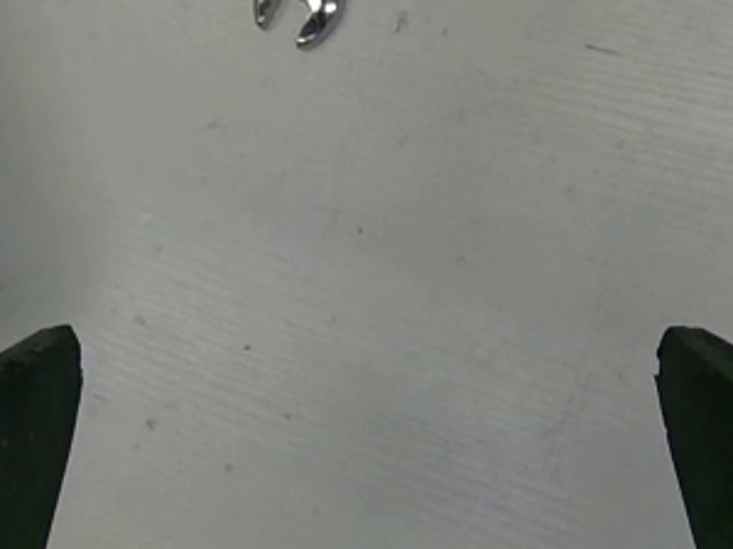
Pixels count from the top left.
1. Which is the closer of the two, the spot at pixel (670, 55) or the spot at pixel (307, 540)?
the spot at pixel (670, 55)
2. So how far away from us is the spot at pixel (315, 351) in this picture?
12.5 inches
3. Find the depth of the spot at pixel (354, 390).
12.4 inches
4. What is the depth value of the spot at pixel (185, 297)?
13.0 inches
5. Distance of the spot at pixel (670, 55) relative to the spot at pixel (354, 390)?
5.7 inches
